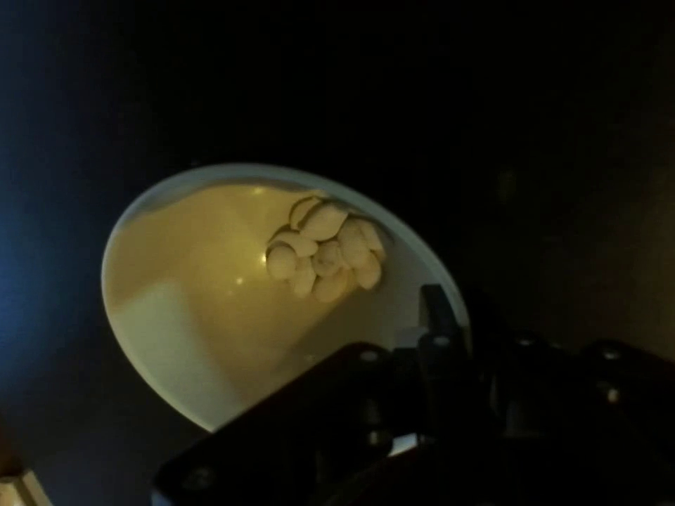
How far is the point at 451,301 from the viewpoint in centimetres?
14.8

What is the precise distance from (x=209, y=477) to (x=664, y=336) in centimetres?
20.5

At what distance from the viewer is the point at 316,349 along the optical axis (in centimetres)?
20.5

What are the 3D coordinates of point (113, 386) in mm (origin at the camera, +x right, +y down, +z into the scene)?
(-152, 91, 359)

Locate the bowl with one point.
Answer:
(191,281)

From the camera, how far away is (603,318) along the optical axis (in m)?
0.219

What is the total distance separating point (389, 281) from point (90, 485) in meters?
0.362

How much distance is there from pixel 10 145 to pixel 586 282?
30.6 centimetres

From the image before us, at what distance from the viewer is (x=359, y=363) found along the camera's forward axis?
11.5 centimetres

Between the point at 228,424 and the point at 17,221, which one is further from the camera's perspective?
the point at 17,221

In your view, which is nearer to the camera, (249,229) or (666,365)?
(666,365)

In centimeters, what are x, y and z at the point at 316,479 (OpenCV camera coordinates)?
(-0.4, 4.5, 10.1)

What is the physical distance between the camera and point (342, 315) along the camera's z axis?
0.685 feet

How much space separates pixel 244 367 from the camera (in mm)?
199

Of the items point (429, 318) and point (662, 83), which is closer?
point (429, 318)

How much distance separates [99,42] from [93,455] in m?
0.311

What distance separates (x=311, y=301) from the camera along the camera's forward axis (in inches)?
8.33

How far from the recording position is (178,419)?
0.351 metres
